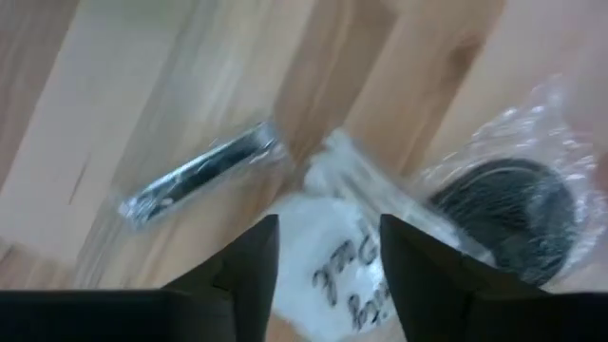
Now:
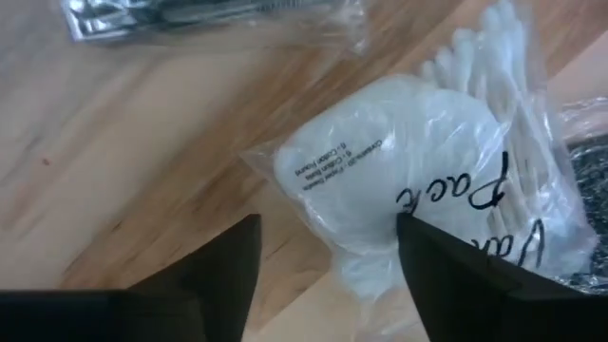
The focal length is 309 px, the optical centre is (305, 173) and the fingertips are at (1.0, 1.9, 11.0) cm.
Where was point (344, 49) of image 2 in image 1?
[283, 175]
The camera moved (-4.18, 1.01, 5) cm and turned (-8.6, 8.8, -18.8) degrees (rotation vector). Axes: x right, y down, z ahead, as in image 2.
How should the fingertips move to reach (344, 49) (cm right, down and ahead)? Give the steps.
Match in image 1: (283, 175)
Lens distortion: small
With the camera's turn undone = (283, 175) rotated by (8.6, -8.8, 18.8) degrees = (243, 113)
Parallax in x = 243 − 344 = -101 px
Pixels from centre = 243 − 305 = -62 px
Depth = (focal length × move right − pixels from centre × move ahead) ÷ parallax = (309 × (-4.18) − (-62) × 5) ÷ (-101) = (-1291.62 − (-310)) ÷ (-101) = -981.62 ÷ (-101) = 9.7 cm
Right of the camera = (x − centre x) × depth ÷ focal length = (344 − 305) × 9.7 ÷ 309 = 1.2 cm
Down from the camera = (y − centre y) × depth ÷ focal length = (49 − 173) × 9.7 ÷ 309 = -3.9 cm
Offset = (right, down, depth) − fingertips = (1.2, -3.9, 9.7) − (1.0, 1.9, 11.0) = (0.2, -5.8, -1.3) cm
Is that point where the fingertips would close? no
